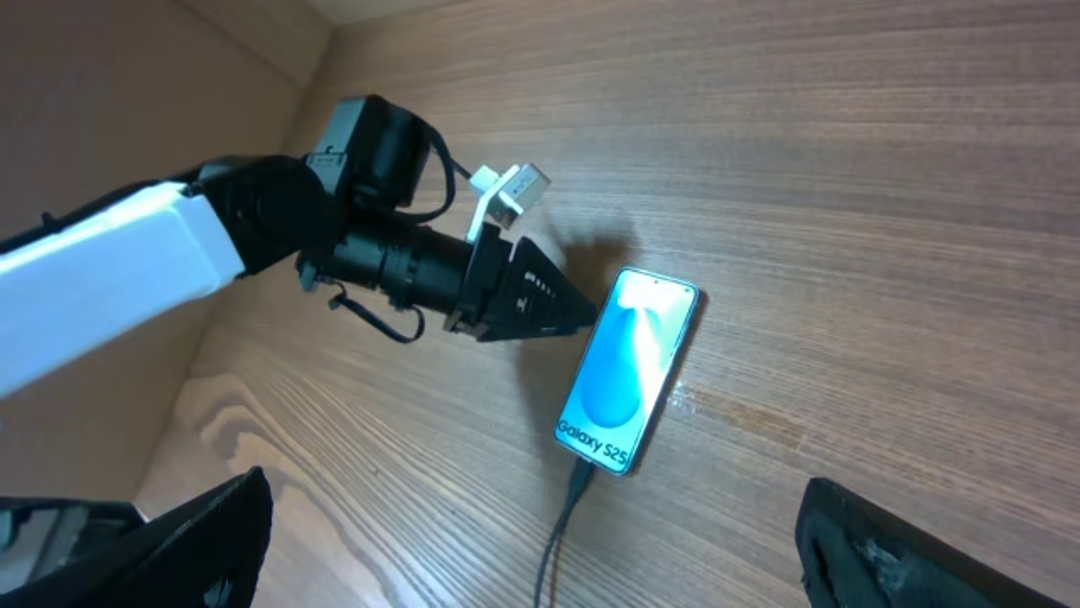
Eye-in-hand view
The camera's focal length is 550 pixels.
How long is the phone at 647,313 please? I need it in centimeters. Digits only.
14.4
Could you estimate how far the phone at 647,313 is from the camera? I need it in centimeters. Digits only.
40.9
